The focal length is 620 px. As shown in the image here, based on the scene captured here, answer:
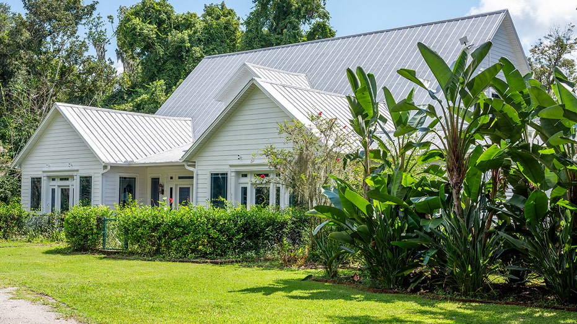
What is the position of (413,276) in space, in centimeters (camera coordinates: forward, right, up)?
(1062, 213, -196)

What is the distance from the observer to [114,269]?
13.5 meters

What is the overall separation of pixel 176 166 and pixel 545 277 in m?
16.6

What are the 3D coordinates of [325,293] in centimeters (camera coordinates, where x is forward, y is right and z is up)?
(995, 59, -210)

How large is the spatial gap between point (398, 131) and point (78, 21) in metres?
34.0

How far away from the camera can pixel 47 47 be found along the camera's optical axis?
3788 centimetres

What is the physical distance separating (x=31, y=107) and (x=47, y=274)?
24.1 m

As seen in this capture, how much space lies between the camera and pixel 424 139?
1758 cm

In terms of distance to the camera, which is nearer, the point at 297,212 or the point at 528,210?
the point at 528,210

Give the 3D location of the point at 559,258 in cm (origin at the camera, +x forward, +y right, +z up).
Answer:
(899, 392, -139)

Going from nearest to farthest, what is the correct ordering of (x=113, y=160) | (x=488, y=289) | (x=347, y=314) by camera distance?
(x=347, y=314) < (x=488, y=289) < (x=113, y=160)

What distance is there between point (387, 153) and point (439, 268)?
237 centimetres

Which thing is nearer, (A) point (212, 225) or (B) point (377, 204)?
(B) point (377, 204)

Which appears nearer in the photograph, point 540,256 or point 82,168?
point 540,256

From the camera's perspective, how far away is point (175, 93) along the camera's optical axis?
31047mm

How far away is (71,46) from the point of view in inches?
1469

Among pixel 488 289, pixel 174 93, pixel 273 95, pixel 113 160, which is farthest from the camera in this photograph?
pixel 174 93

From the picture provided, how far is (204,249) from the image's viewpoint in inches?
602

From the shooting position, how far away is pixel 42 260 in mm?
15523

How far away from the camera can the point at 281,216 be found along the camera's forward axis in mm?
15078

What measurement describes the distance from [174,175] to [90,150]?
3.20 m

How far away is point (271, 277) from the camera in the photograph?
11.9 m

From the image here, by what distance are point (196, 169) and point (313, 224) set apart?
6.96m
